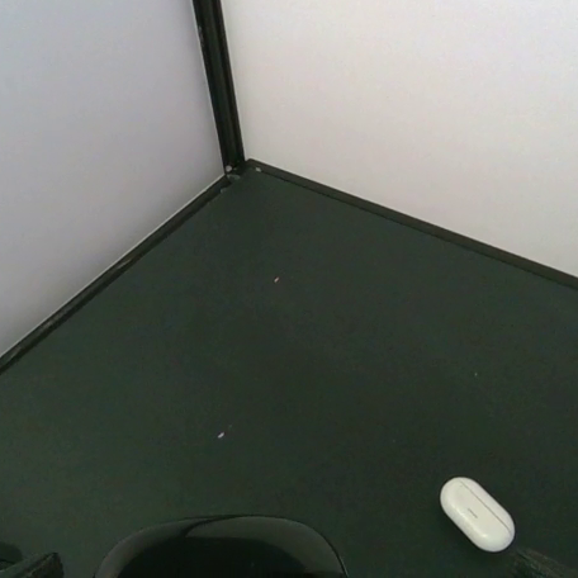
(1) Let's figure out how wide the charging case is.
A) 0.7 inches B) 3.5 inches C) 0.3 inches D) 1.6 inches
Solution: D) 1.6 inches
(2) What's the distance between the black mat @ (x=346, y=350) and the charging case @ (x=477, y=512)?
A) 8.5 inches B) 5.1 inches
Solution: A) 8.5 inches
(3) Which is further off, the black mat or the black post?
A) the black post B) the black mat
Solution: A) the black post
